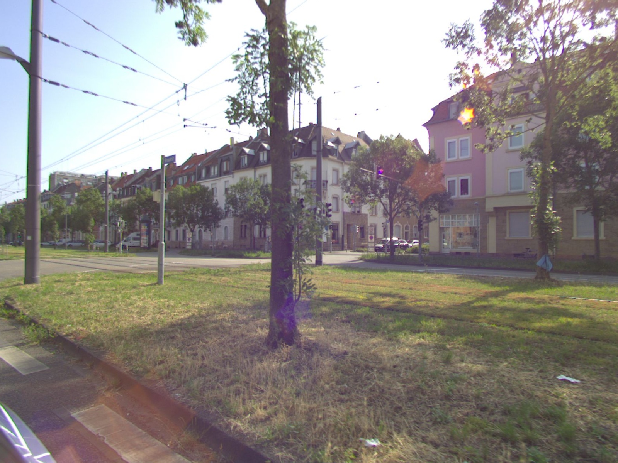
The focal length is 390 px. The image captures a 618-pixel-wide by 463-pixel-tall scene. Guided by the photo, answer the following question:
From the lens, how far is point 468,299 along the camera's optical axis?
28.3ft

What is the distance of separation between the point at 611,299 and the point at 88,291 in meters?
12.8

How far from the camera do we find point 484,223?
33284 millimetres

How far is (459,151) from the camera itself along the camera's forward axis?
115 feet

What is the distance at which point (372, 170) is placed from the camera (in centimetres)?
2905

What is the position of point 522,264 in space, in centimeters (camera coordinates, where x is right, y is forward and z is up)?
(1403, 2502, -209)

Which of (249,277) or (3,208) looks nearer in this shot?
(249,277)

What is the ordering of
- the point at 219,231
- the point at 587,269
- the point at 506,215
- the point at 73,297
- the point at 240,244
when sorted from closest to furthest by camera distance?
1. the point at 73,297
2. the point at 587,269
3. the point at 506,215
4. the point at 219,231
5. the point at 240,244

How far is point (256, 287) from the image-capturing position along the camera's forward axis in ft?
36.3

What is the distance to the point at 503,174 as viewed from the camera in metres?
31.4

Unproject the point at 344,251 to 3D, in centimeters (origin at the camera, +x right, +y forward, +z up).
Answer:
(469, 5086, -260)

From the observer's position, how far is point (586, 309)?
7028mm

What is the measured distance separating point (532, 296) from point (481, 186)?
26905 mm

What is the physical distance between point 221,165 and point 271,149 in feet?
197

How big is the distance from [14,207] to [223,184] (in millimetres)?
36126

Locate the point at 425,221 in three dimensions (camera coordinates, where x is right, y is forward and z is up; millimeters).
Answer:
(20416, 67278, 1667)

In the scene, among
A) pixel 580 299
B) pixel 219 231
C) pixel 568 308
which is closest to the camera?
pixel 568 308

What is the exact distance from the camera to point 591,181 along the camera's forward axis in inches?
754

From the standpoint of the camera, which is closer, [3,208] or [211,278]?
[211,278]

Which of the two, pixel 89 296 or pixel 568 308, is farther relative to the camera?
pixel 89 296

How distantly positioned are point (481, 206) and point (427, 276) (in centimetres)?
2172

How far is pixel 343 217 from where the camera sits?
51.1m

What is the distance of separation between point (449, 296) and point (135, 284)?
9.15 metres
